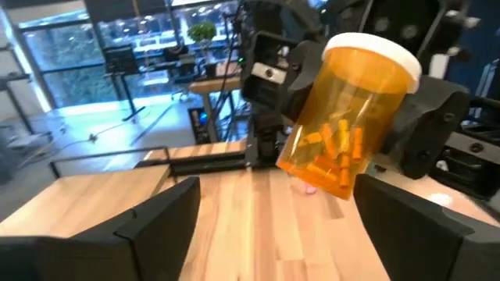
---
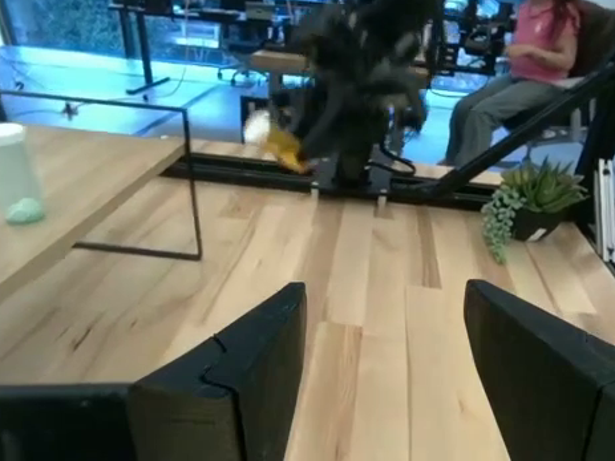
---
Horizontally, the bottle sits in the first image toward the right.
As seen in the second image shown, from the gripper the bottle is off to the left.
